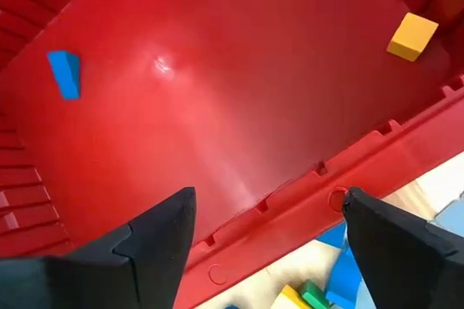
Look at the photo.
- Am I, at my fingertips, closer than 80 centimetres to the blue block @ (64, 60)? True or false?
- True.
- Am I, at my fingertips, closer than 10 centimetres to the bin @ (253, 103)? True or false?
- False.
- Am I, at my fingertips, closer than 60 centimetres to the green block @ (312, 293)? True or false?
- True.
